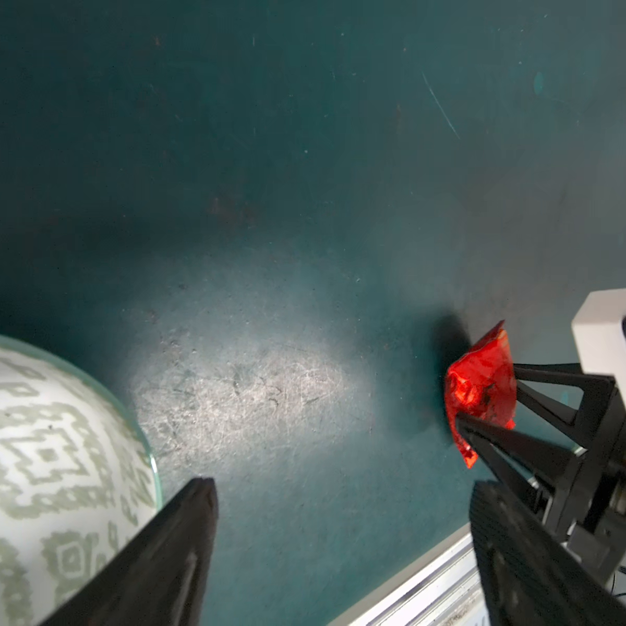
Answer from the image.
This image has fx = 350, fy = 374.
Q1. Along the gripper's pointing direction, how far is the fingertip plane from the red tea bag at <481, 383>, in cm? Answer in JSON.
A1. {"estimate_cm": 13.0}

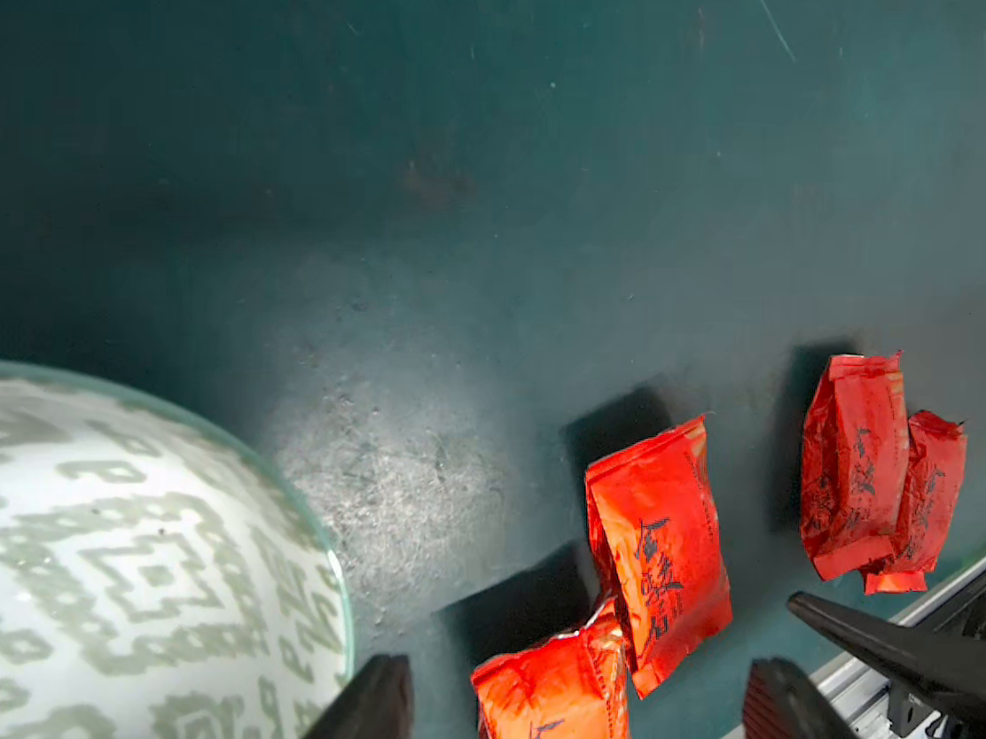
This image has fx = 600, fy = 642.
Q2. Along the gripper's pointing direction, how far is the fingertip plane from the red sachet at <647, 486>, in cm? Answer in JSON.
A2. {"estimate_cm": 10.6}

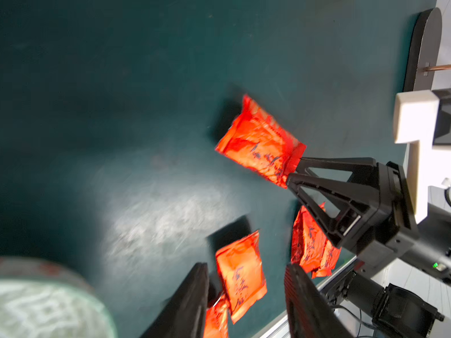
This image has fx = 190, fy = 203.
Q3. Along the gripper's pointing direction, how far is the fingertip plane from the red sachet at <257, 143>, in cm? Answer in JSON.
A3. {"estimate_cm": 10.4}

